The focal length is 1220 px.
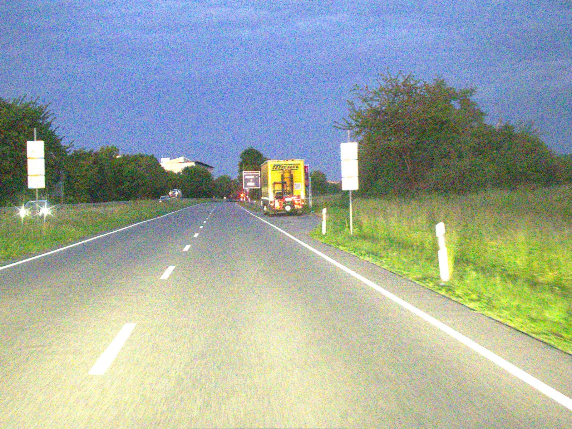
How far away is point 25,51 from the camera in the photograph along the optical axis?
43.6 m

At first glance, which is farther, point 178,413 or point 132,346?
point 132,346

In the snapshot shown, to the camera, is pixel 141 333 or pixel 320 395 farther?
pixel 141 333

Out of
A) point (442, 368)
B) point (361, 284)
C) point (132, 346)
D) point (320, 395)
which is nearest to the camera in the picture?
point (320, 395)

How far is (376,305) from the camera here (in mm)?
16936

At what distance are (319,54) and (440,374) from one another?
3404 cm

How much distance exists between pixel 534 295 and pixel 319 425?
32.2 ft

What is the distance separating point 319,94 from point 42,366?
111 feet

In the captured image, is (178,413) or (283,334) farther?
(283,334)

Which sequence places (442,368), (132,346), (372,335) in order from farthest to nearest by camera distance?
1. (372,335)
2. (132,346)
3. (442,368)

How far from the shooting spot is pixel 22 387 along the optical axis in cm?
974

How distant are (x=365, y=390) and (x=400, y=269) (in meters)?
15.4

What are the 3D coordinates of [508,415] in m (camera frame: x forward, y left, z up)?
(8.53, -1.55, -1.39)

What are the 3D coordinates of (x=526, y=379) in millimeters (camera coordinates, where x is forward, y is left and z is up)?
(10256, -2004, -1364)

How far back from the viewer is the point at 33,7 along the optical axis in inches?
1696

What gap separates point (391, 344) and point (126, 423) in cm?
481

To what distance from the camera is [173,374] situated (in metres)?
10.5

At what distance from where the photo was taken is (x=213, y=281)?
71.2 feet

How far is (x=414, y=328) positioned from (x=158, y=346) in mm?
3204

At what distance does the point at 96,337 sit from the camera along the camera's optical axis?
43.2 ft

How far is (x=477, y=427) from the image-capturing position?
8126 mm

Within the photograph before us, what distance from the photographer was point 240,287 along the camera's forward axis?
20.3m

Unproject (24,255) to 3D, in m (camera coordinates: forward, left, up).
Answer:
(30.48, 6.53, -1.01)
